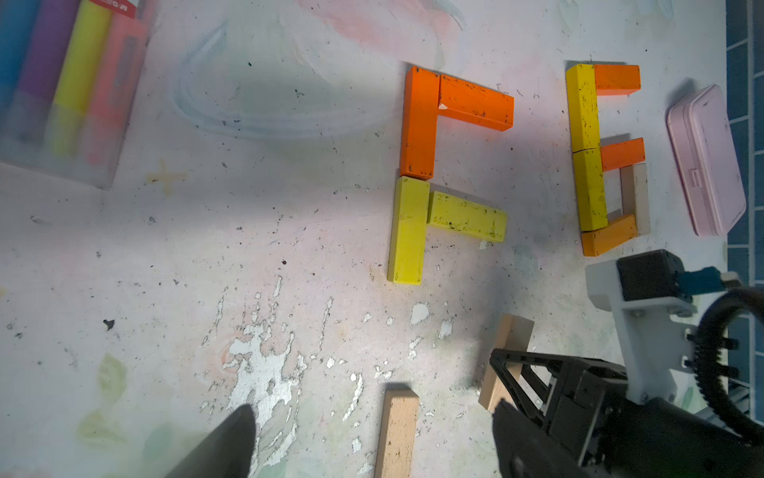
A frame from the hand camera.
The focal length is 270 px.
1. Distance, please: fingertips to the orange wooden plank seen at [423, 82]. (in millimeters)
roughly 249 millimeters
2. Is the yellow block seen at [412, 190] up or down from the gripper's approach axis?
up
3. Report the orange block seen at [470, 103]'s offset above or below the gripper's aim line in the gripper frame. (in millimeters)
92 millimeters up
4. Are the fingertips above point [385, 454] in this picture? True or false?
true
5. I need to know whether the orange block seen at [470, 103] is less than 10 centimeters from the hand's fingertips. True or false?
false
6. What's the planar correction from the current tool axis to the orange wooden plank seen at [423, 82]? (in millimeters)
44 millimeters right, 108 millimeters up
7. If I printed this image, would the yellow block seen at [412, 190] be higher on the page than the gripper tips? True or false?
true
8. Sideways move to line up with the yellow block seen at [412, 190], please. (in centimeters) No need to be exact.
3 centimeters right
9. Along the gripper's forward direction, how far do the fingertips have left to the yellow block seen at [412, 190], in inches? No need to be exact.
roughly 7 inches
